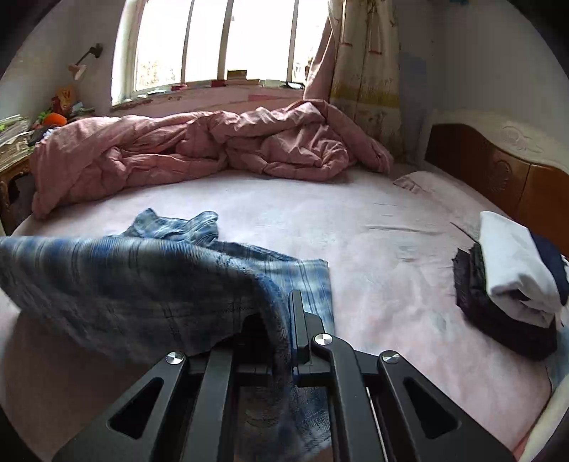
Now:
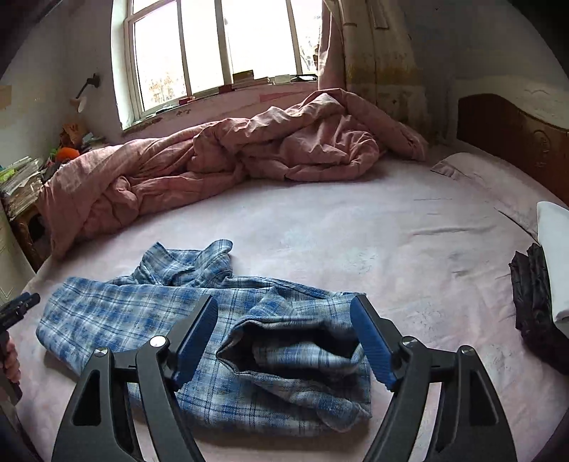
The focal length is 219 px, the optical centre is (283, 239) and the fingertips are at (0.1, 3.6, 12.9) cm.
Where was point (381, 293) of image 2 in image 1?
[339, 263]
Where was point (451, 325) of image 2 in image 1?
[397, 292]
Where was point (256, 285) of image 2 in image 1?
[239, 247]
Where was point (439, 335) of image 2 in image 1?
[387, 297]
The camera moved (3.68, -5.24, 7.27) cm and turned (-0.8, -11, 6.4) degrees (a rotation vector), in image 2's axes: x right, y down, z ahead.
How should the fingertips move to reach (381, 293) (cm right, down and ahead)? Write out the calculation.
In image 1: (339, 263)
Lens distortion: too large to triangulate
Depth ≈ 27.5 cm
Right of the camera ≈ 13.4 cm
Down from the camera ≈ 7.5 cm
Offset = (right, down, depth) - fingertips = (13.4, 7.5, 27.5) - (0.1, 3.6, 12.9) = (13.3, 3.9, 14.6) cm
Between the fingers? no
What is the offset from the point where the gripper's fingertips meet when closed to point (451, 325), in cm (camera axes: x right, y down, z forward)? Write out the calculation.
In image 1: (397, 292)
Lens distortion: too large to triangulate
Depth ≈ 20.3 cm
Right of the camera ≈ 21.5 cm
Down from the camera ≈ 11.1 cm
Offset = (right, down, depth) - fingertips = (21.5, 11.1, 20.3) - (0.1, 3.6, 12.9) = (21.4, 7.5, 7.4) cm
Between the fingers? no
